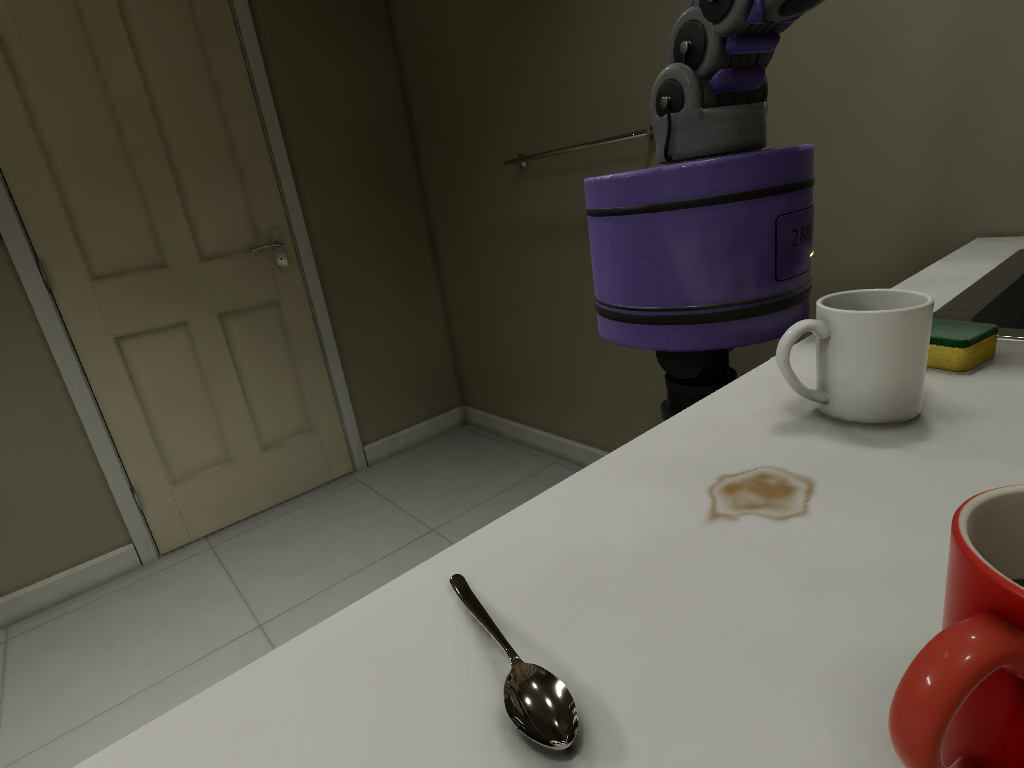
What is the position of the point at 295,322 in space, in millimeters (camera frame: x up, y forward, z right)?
(247, 2264, -870)

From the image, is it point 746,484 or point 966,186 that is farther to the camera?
point 966,186

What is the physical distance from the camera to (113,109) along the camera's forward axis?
1802 millimetres

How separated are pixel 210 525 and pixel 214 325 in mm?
774

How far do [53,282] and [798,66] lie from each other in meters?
2.17

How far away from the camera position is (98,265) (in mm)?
1840

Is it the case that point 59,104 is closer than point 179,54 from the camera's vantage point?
Yes

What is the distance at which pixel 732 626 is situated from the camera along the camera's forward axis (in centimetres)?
28.2

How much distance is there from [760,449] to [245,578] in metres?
1.90

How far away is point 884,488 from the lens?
0.37 metres

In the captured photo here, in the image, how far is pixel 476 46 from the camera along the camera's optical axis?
78.31 inches

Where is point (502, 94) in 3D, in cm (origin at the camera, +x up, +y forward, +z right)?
(101.1, 196.7, -3.3)

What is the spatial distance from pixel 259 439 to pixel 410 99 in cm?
154.6

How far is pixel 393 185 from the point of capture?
95.83 inches

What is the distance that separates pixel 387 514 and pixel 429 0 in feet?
6.34

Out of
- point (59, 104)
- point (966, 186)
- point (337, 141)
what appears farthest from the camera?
point (337, 141)

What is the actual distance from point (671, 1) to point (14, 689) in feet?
8.29

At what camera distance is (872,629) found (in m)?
0.27

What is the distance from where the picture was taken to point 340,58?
7.251 ft

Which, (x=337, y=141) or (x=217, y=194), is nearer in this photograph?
(x=217, y=194)

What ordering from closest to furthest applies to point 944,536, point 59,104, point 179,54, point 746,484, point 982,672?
point 982,672 < point 944,536 < point 746,484 < point 59,104 < point 179,54

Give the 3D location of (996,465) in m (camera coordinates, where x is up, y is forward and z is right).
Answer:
(-0.055, 0.378, 0.325)

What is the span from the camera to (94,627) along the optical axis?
175.3cm
